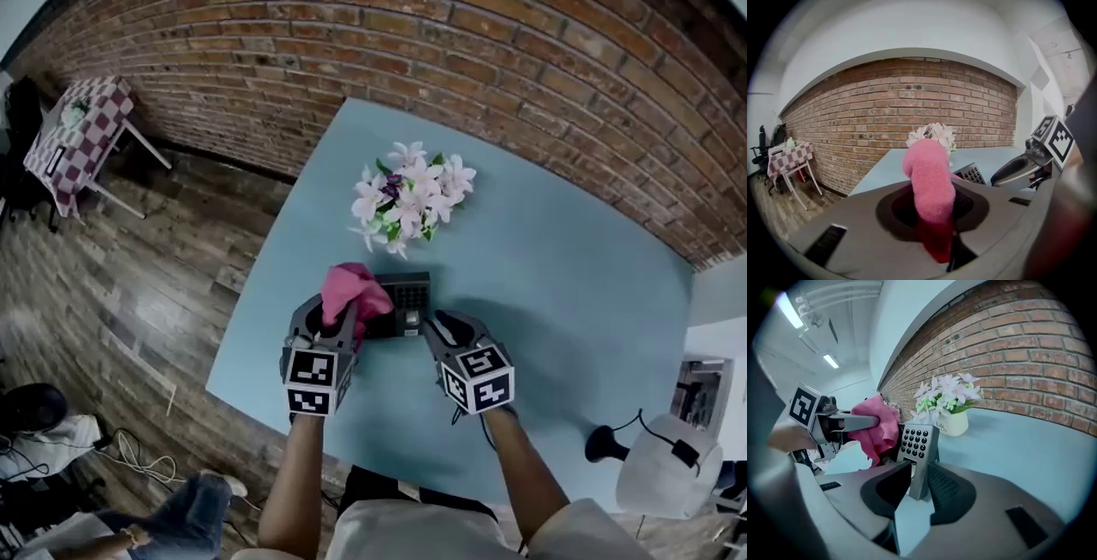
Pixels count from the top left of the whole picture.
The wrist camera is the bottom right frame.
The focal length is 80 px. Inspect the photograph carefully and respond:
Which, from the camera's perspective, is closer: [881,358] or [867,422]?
[867,422]

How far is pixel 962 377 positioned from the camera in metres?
0.200

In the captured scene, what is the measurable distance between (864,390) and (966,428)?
4315 mm

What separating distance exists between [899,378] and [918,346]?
2.057ft

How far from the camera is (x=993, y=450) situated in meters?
0.160

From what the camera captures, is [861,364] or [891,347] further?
[861,364]

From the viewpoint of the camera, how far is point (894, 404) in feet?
4.943

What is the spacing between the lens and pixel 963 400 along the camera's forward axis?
7.25 inches

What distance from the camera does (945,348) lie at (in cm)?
41.4

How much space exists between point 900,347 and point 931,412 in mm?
890

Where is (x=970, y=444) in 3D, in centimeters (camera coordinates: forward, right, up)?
(20.4, 13.7, -7.1)

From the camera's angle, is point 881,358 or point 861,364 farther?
point 861,364

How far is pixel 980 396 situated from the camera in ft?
0.693

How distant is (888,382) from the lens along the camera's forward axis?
68.41 inches

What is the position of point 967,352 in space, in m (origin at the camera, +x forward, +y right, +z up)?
(0.329, 0.242, 0.354)

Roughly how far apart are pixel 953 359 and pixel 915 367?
44.5 cm

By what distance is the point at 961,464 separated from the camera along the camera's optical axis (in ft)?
0.530
